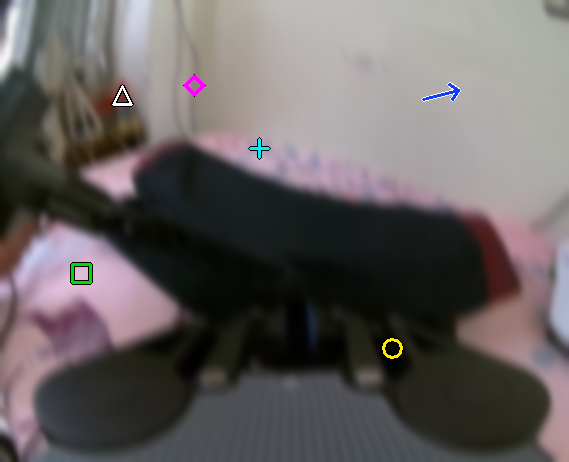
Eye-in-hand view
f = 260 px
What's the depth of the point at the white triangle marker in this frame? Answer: 666 mm
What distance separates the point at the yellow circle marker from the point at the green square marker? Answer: 295 mm
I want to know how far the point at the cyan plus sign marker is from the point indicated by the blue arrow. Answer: 452 mm
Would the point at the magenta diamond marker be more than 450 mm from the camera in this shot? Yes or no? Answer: yes
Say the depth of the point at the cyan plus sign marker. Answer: 614 mm
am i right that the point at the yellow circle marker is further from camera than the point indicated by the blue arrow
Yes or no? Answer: no
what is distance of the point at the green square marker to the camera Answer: 221 mm
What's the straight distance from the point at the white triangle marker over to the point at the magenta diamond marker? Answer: 258 mm
